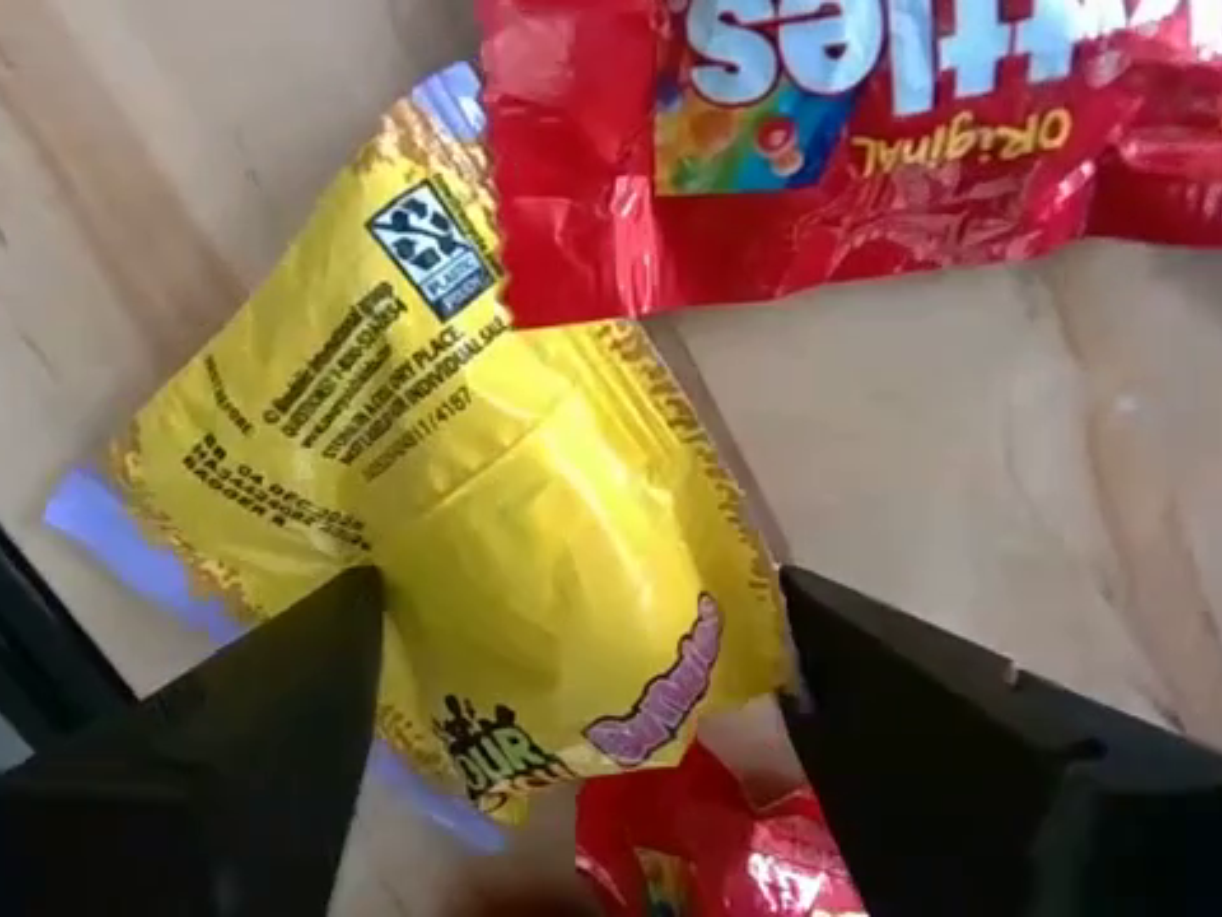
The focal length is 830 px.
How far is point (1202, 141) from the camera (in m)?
0.079
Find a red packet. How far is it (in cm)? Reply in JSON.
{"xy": [826, 128], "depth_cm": 7.4}
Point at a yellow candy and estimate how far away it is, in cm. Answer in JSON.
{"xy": [495, 513], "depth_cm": 8.5}
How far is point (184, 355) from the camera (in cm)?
10.1
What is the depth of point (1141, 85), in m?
0.076
